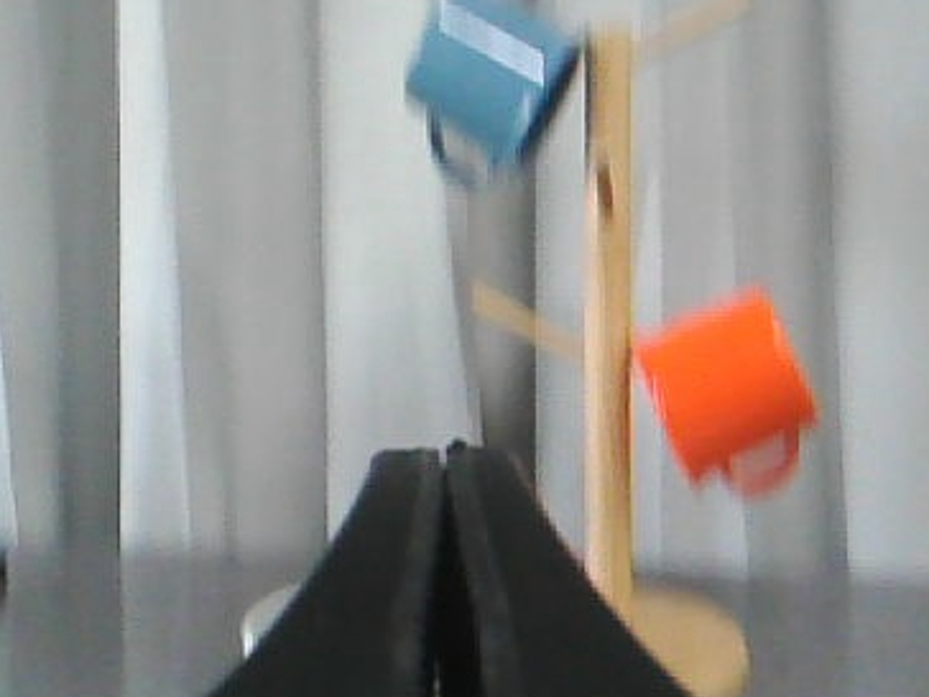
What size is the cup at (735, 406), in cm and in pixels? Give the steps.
Physical size ≈ 9.8 cm
Edge pixels: (694, 312), (772, 489)
Size in pixels = √((772 - 694)² + (489 - 312)²) = 193 px
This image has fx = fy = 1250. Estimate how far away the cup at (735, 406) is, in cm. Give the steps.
Depth = focal length × physical size / size in pixels = 1250 × 9.8 / 193 = 63.5 cm
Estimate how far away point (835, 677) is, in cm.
59.1
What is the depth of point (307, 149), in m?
0.820
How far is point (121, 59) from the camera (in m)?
0.788
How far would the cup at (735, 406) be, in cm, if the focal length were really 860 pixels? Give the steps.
Depth = focal length × physical size / size in pixels = 860 × 9.8 / 193 = 43.7 cm
